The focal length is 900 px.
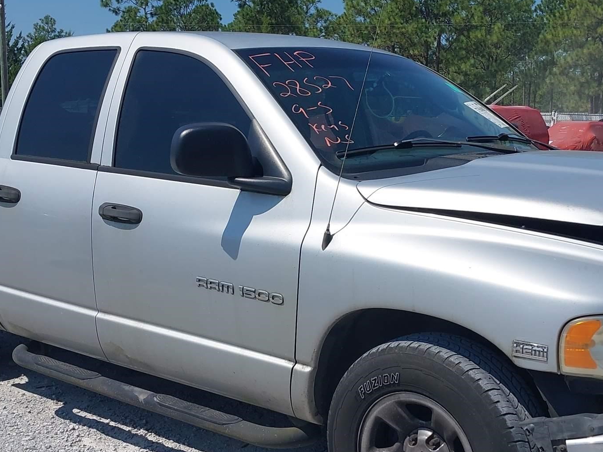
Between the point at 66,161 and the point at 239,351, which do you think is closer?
the point at 239,351

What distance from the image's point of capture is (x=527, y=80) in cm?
7644

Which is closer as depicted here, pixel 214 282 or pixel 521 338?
pixel 521 338

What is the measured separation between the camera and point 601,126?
25153mm

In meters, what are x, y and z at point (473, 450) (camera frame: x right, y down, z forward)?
(0.57, 0.74, 2.90)

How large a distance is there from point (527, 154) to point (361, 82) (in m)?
0.82

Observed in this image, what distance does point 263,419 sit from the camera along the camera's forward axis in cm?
458

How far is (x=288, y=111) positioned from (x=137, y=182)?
0.81 meters

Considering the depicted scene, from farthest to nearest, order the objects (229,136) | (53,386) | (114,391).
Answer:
(53,386)
(114,391)
(229,136)

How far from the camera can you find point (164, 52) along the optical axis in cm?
423

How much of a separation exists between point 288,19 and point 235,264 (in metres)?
43.4

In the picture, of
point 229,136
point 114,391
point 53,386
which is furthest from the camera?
point 53,386

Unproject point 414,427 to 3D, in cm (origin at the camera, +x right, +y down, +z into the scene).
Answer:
(40, 71, 313)

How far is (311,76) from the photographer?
3.98 meters

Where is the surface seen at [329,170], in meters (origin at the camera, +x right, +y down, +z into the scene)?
(0.11, -0.21, 3.47)

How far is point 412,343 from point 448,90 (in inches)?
75.1

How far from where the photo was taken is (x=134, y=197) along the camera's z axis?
4.02 metres

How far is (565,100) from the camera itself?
7824cm

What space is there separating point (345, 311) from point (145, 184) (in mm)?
1237

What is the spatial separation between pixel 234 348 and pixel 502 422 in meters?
1.26

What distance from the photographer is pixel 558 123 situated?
2719 cm

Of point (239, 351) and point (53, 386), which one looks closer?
point (239, 351)

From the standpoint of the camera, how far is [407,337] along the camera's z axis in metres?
3.18
